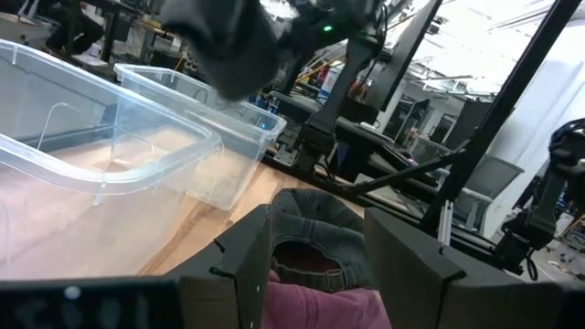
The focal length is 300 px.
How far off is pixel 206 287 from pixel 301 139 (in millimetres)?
735

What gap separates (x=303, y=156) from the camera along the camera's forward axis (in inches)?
30.94

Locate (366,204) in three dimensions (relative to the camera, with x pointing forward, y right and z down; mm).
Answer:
(781, 190, 97)

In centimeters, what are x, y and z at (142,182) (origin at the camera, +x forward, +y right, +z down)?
(19.8, -10.3, 1.0)

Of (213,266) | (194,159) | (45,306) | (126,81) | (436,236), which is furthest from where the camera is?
(436,236)

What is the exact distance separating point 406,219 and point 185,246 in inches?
23.55

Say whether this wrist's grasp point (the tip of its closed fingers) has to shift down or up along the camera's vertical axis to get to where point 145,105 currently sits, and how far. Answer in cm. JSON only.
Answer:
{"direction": "up", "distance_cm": 9.3}

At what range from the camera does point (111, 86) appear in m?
0.350

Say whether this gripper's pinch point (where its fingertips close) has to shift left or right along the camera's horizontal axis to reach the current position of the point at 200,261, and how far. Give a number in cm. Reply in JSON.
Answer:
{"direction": "left", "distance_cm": 3.0}

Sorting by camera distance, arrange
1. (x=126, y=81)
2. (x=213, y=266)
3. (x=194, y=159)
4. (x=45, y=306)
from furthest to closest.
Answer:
(x=126, y=81) → (x=194, y=159) → (x=213, y=266) → (x=45, y=306)

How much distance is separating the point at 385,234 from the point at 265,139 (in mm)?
359

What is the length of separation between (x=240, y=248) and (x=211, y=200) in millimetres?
421

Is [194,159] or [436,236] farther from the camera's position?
[436,236]

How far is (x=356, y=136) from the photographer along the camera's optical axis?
1062mm

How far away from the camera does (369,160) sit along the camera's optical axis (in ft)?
3.591

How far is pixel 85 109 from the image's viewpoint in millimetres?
369

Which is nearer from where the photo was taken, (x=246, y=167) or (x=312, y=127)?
(x=246, y=167)

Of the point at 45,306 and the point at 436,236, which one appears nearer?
the point at 45,306

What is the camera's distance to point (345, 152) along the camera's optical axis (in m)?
1.087

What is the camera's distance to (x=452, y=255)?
0.231 feet

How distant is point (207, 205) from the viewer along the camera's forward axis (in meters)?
0.473

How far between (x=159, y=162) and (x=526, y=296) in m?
0.231

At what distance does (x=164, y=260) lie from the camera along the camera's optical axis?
0.324 m

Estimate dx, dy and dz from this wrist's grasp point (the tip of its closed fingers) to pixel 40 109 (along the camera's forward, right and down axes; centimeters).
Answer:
(25.2, -32.4, -9.1)

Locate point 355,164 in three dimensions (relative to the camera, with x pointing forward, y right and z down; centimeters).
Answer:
(110.2, 22.3, -0.9)

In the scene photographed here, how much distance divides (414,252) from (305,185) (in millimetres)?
689

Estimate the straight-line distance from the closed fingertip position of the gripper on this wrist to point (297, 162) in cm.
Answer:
68.0
